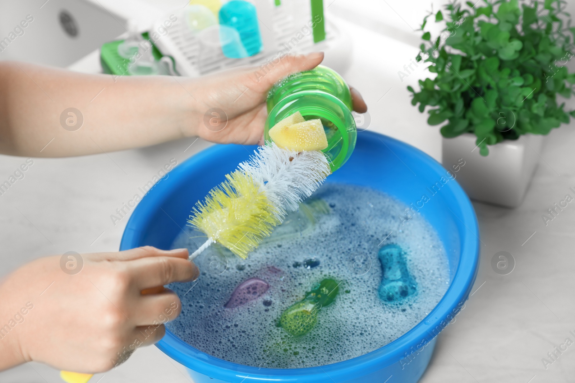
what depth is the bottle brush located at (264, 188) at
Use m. Estimated at 0.643 m.
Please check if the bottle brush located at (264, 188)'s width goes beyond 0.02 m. yes
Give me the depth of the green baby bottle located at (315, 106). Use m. Somewhere near 0.644 m.
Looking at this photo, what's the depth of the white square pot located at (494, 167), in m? Approximately 0.761 m.
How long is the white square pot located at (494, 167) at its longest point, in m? 0.090 m, roughly.
